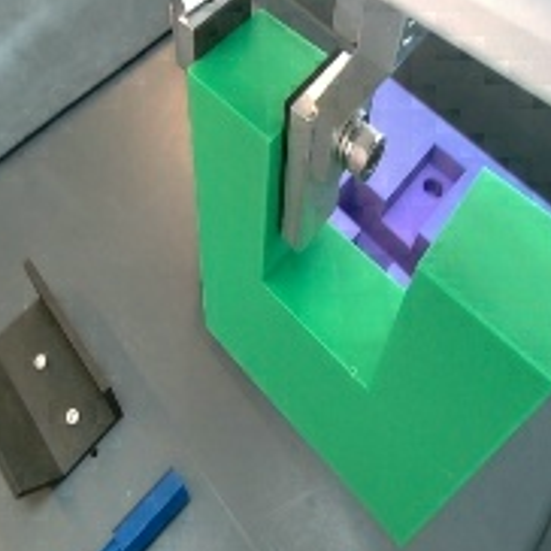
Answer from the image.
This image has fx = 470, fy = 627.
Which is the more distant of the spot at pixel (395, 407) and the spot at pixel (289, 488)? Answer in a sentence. For the spot at pixel (395, 407) versus the spot at pixel (289, 488), the deeper object is the spot at pixel (289, 488).
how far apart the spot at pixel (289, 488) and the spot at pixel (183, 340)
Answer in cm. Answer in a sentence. A string stretched from the spot at pixel (289, 488) to the spot at pixel (183, 340) would measure 13.1 cm.
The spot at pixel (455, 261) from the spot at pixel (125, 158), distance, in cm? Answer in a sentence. A straight line from the spot at pixel (455, 261) to the spot at pixel (125, 158) would be 45.0 cm long.
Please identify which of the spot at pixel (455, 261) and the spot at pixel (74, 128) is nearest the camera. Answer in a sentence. For the spot at pixel (455, 261) versus the spot at pixel (74, 128), closer to the camera is the spot at pixel (455, 261).
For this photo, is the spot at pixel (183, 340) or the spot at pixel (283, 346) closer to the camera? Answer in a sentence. The nearer to the camera, of the spot at pixel (183, 340) and the spot at pixel (283, 346), is the spot at pixel (283, 346).
